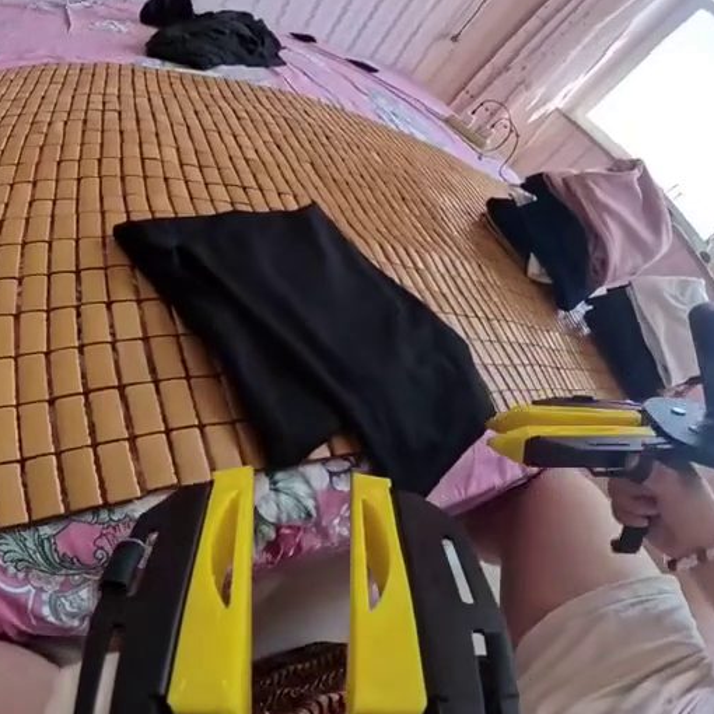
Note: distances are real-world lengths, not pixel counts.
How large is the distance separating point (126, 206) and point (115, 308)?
0.493ft

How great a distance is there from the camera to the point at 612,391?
2.560ft

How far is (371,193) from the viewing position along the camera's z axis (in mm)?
666

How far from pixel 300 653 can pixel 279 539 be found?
46.6 cm

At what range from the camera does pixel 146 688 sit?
4.4cm

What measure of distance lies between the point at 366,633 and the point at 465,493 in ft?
1.249

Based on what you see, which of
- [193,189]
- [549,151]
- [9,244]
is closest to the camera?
[9,244]

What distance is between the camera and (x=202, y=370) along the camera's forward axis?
0.292 m

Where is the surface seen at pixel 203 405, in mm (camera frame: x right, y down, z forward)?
(-113, 32, 276)

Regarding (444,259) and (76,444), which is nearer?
(76,444)

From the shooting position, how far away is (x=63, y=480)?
193 millimetres

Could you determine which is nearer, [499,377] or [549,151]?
[499,377]

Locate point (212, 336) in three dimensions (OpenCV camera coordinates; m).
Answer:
(-0.115, -0.020, 0.306)

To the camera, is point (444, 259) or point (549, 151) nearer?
point (444, 259)

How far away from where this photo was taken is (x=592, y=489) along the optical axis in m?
0.434

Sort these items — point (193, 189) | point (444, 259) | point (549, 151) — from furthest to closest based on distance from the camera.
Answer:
point (549, 151), point (444, 259), point (193, 189)

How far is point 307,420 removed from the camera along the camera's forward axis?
0.308 metres

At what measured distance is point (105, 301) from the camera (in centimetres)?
28.3

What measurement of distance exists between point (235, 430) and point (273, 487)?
0.052 meters

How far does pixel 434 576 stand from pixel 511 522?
44.5 cm

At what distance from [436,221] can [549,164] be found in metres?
1.764

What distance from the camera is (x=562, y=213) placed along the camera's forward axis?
77.6 centimetres

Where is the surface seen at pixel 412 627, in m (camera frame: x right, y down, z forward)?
(0.012, 0.051, 0.064)
